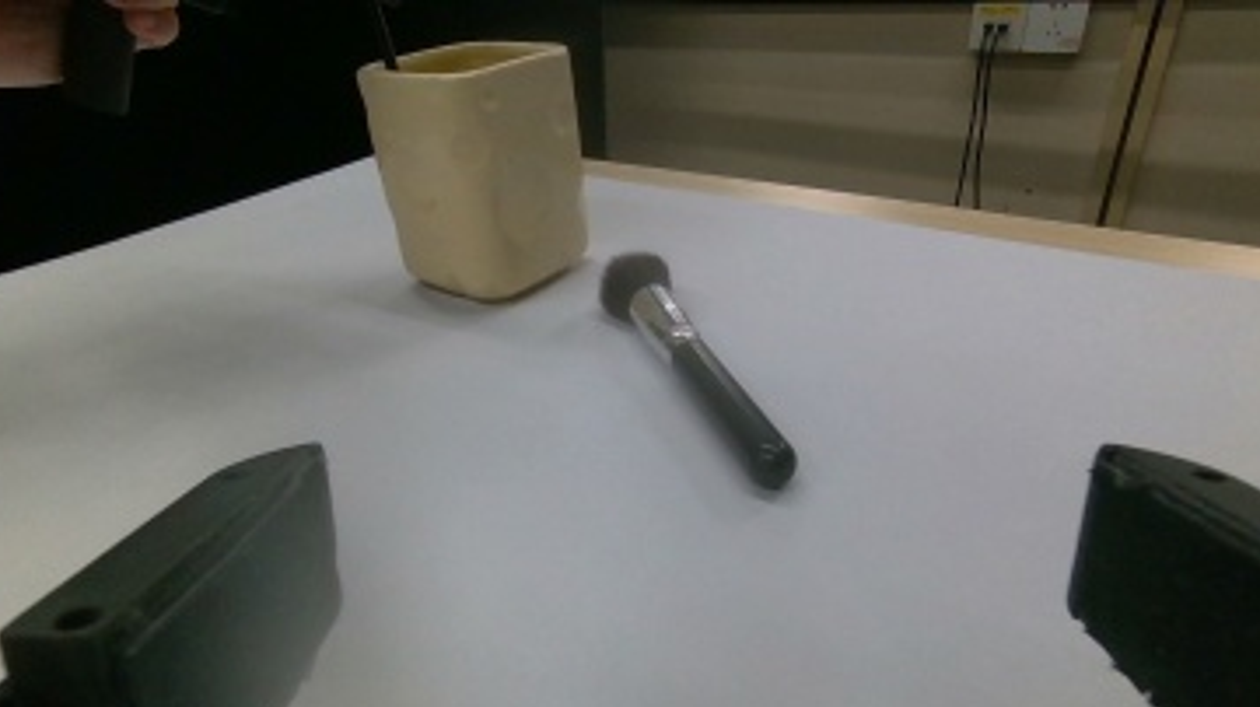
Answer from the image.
Toward which side of the frame must the black handle at 771,460 be moved to get to the cup at 470,113? Say left or right.

left

Relative to where the black handle at 771,460 is in the frame, is the cup at 470,113 up or down?

up

is the cup at 470,113 more than 9 in across
Return a boolean.

false

